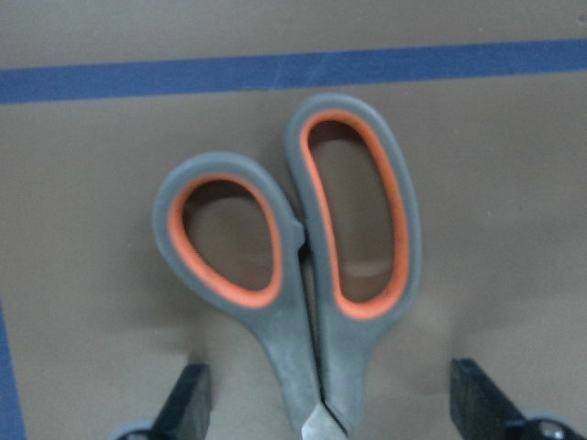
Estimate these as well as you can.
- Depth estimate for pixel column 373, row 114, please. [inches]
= 5.2
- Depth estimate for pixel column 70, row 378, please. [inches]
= 5.6
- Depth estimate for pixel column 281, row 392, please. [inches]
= 5.8
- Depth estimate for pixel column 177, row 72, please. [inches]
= 5.1
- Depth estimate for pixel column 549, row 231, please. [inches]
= 5.6
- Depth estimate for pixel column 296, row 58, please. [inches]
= 5.1
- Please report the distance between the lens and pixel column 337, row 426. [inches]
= 5.5
